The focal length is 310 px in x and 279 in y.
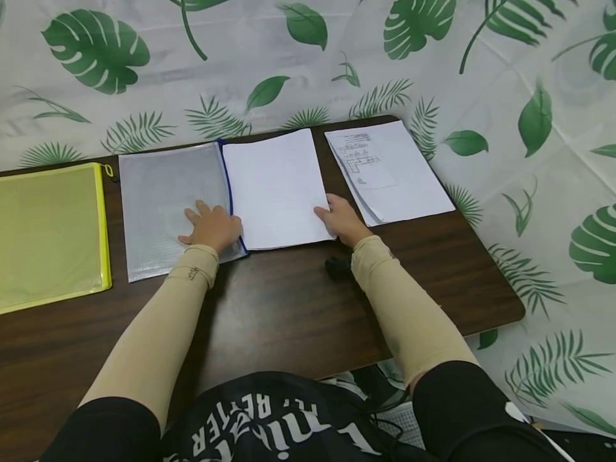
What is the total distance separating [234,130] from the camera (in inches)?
28.39

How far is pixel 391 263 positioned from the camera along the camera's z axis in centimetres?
50.2

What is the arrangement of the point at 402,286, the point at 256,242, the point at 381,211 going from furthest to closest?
the point at 381,211, the point at 256,242, the point at 402,286

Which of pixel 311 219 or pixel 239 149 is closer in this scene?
pixel 311 219

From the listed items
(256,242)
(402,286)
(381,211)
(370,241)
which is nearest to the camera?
(402,286)

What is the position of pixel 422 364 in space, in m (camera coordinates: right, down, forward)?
(0.140, 0.185, 0.400)

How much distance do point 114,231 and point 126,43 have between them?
1.205ft

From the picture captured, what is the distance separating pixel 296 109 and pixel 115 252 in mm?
533

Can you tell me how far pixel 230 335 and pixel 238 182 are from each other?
351mm

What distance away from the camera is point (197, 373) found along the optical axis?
494 millimetres

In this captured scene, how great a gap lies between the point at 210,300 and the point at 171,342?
194 millimetres

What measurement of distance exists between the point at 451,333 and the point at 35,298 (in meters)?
0.67

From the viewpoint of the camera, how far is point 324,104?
2.457 feet

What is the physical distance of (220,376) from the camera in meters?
0.49

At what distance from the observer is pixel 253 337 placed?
53.4 cm

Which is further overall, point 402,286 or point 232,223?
point 232,223

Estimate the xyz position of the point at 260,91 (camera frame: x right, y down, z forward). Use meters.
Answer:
(-0.102, -0.330, 0.648)

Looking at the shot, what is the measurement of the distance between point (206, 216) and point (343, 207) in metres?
0.27

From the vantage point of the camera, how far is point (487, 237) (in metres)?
0.70

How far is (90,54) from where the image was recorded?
0.47 metres

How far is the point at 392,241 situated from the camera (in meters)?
0.68

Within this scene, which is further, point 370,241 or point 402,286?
point 370,241

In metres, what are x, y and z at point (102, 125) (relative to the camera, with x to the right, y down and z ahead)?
(-0.421, -0.240, 0.585)
